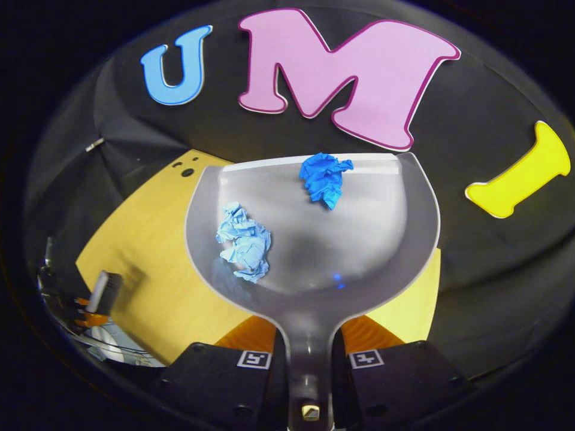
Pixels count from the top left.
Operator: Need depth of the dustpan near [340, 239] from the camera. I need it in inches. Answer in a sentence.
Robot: It's 6.0 inches away.
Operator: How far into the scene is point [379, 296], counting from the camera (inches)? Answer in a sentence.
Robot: The depth is 4.0 inches.
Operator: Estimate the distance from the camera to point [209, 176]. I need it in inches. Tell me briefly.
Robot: About 7.1 inches from the camera.
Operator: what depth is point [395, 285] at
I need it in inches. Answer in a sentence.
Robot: Its depth is about 4.0 inches.
